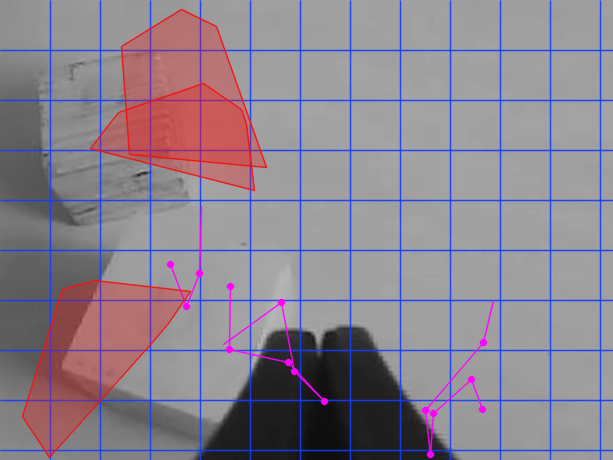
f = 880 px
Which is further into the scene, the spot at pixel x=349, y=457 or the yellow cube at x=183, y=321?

the yellow cube at x=183, y=321

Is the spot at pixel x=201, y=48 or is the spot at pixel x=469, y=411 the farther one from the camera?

the spot at pixel x=201, y=48

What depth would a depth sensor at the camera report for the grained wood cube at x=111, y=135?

34.1 cm

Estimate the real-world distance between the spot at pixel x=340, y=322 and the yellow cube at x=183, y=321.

8.0 cm

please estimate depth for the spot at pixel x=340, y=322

35.8 cm

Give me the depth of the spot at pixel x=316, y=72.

40.4 cm

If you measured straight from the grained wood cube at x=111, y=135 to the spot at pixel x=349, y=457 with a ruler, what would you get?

27.2 cm

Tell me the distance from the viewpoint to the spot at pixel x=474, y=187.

37.7 cm

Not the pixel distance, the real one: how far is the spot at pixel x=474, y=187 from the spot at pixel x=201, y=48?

14.4 cm

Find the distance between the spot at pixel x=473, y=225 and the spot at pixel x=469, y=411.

7.6 cm

